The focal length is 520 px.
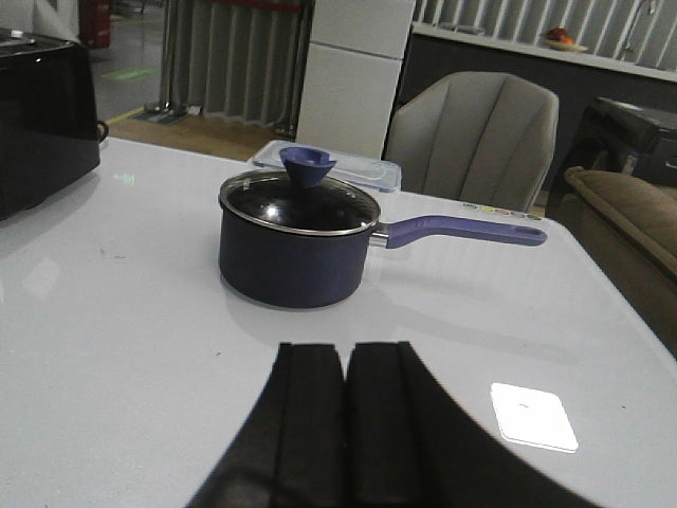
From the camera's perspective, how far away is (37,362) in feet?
1.33

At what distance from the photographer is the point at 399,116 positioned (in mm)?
1598

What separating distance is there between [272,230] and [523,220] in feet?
1.84

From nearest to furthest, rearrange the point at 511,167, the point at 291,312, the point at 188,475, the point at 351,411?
the point at 351,411 < the point at 188,475 < the point at 291,312 < the point at 511,167

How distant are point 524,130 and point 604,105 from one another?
2.985 ft

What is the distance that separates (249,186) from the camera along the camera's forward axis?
54.8 cm

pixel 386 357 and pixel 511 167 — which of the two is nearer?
pixel 386 357

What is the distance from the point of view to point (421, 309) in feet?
1.88

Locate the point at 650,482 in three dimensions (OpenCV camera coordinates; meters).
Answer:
(0.239, 0.182, 0.398)

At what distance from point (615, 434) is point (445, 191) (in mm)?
1298

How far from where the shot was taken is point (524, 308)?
0.62 m

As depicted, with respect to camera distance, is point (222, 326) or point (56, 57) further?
point (56, 57)

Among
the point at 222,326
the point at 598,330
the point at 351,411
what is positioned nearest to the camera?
the point at 351,411

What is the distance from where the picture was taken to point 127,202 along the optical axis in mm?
695

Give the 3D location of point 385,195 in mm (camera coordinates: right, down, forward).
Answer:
(72, -66, 742)

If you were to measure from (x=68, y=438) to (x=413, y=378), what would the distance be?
0.33 metres

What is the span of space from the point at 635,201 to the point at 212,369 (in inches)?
54.36

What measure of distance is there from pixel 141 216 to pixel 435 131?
46.16 inches

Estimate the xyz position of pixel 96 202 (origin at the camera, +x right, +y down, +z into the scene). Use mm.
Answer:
(-309, -51, 679)

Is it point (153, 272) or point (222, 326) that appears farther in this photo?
point (153, 272)

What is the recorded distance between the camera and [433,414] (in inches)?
3.51

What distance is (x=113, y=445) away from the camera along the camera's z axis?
34.9 cm

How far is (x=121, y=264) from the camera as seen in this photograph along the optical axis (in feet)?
1.82
